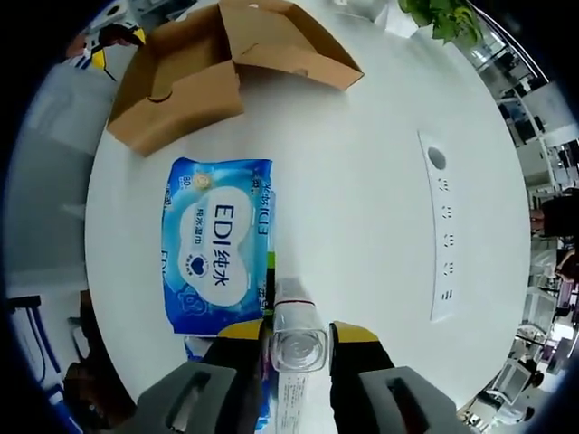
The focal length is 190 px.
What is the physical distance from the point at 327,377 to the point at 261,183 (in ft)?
0.816

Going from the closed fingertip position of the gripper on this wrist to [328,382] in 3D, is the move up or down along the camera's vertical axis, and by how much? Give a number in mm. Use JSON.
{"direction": "down", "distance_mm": 148}

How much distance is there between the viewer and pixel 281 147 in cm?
20.4

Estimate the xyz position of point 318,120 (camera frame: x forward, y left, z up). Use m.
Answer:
(0.209, -0.027, 0.141)

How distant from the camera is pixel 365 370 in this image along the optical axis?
0.192 feet

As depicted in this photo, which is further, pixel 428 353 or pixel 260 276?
pixel 428 353

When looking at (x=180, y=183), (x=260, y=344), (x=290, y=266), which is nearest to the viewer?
(x=260, y=344)

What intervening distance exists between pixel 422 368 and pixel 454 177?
32.7 centimetres

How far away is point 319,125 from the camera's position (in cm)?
20.9

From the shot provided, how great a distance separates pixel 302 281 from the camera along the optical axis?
0.200 meters

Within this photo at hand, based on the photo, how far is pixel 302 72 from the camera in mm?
153

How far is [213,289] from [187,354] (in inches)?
3.60

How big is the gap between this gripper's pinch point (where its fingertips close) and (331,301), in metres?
0.082

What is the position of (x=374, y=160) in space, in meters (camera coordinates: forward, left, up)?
(0.213, -0.096, 0.091)

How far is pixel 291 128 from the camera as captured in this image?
20.6 centimetres

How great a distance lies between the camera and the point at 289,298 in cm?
12.5

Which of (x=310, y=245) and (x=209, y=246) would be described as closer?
(x=209, y=246)

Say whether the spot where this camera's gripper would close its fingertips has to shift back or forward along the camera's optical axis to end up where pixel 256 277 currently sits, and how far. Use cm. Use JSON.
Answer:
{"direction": "forward", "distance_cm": 3.6}

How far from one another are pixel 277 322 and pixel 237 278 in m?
0.078

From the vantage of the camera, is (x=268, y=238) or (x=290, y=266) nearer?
(x=268, y=238)

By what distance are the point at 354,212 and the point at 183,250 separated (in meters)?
0.184

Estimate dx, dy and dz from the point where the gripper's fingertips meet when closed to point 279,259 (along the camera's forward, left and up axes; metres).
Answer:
(0.072, 0.030, 0.027)

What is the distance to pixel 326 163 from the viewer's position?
20.8 cm

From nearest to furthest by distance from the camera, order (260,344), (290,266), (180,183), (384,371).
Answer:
(384,371) < (260,344) < (180,183) < (290,266)

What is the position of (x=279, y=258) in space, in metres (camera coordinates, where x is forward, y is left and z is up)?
(0.199, 0.019, -0.027)

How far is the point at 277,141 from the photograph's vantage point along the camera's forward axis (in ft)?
0.670

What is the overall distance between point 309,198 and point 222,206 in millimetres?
93
